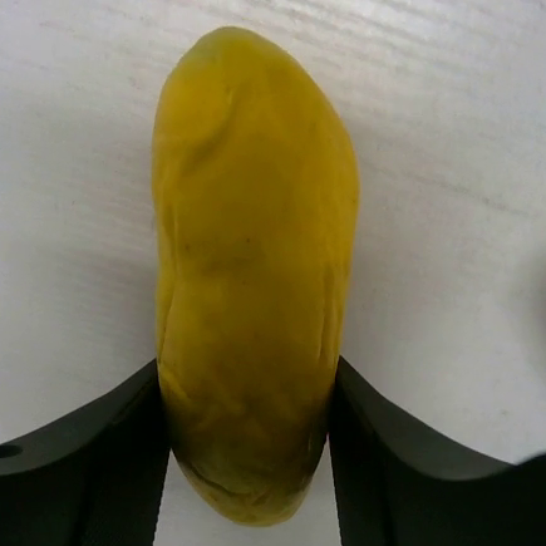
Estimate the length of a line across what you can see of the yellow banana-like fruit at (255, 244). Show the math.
Physical span ~ 11.2 cm
Opposite edges: (255, 34), (255, 525)
Apparent span = 525 - 34 = 491 px
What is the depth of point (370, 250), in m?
0.138
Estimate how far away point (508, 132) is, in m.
0.124
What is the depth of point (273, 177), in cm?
9.1
